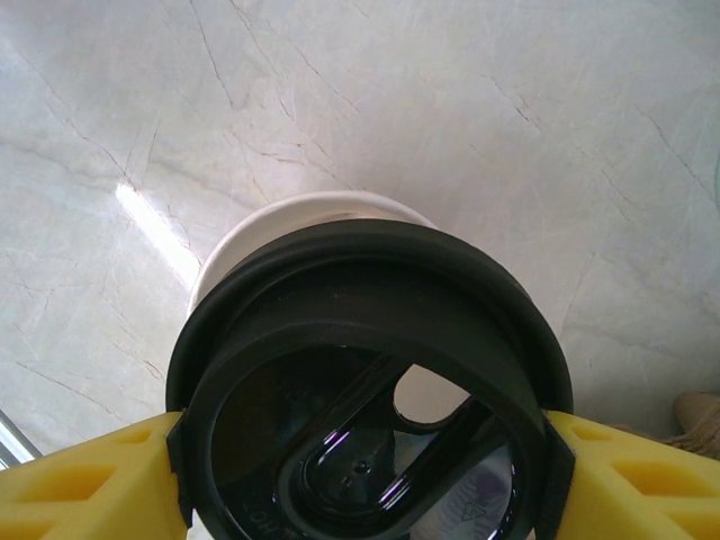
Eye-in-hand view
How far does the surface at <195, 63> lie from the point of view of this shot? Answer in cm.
Close to 21.5 centimeters.

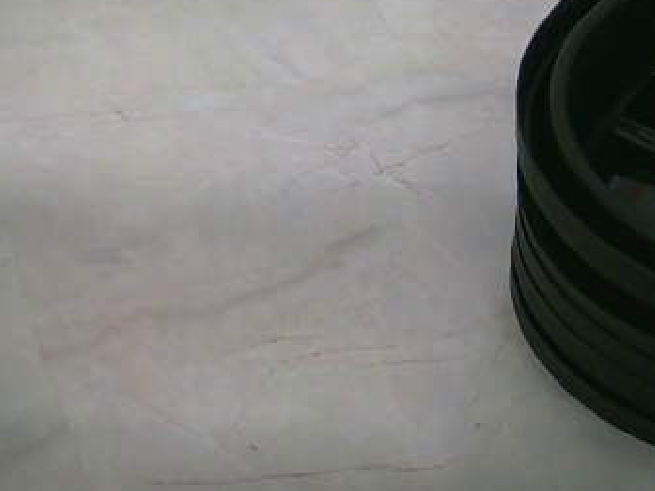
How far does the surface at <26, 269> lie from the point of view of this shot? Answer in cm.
Close to 20.6 centimeters.

